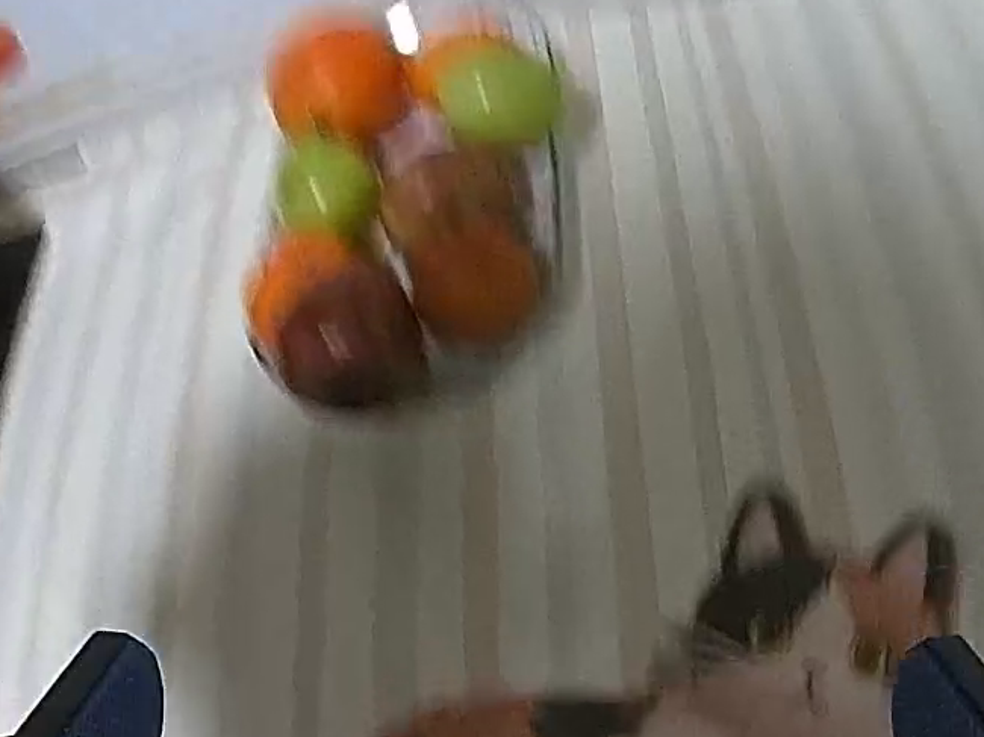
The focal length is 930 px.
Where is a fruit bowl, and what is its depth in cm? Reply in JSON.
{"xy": [424, 188], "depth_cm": 41.8}
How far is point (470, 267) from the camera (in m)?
0.386
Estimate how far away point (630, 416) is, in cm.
41.1
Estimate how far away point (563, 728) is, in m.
0.353
